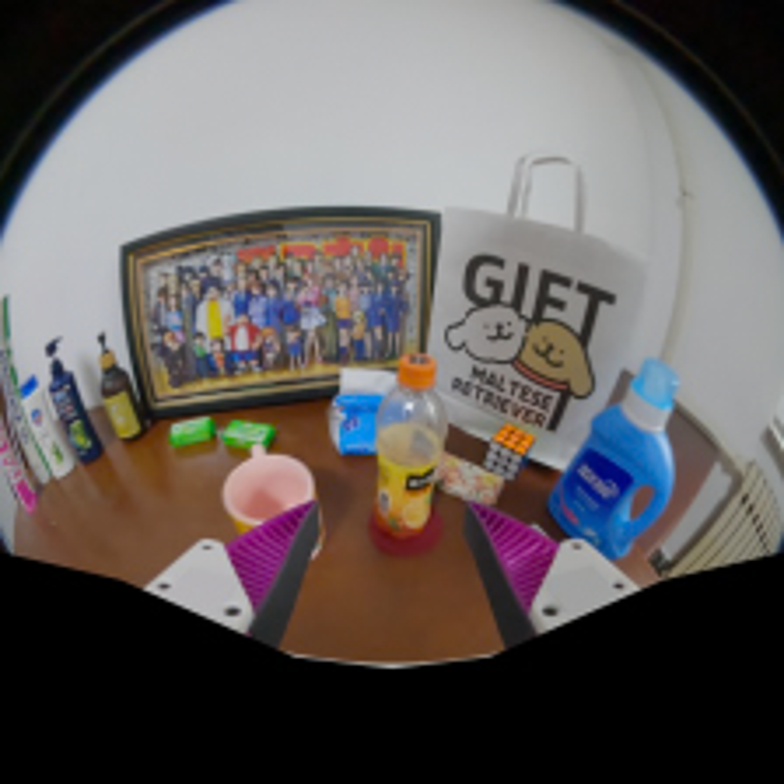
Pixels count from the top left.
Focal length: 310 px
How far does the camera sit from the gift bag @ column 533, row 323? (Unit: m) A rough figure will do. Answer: 0.38 meters
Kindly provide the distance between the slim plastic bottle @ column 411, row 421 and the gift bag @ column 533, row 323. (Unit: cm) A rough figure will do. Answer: 25 centimeters
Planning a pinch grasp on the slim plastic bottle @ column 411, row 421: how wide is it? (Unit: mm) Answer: 55 millimeters
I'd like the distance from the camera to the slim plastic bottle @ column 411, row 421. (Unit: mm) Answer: 247 millimeters
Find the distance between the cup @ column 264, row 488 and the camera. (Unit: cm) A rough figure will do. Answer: 31 centimeters
